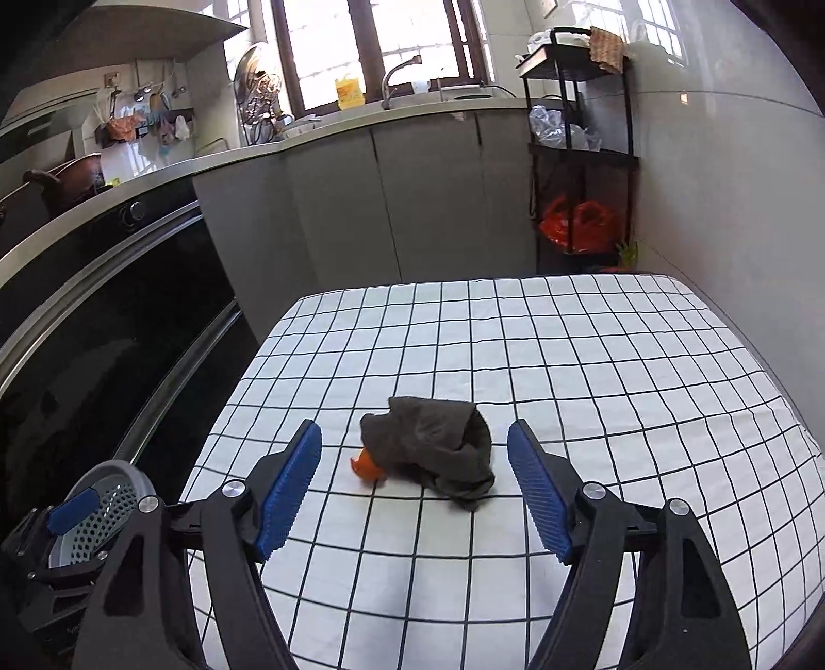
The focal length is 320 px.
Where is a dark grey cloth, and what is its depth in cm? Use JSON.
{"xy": [436, 442], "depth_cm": 19.8}
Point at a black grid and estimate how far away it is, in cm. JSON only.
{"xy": [628, 380], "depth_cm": 26.9}
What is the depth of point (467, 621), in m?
0.141
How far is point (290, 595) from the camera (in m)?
0.166
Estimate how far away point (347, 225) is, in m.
1.122
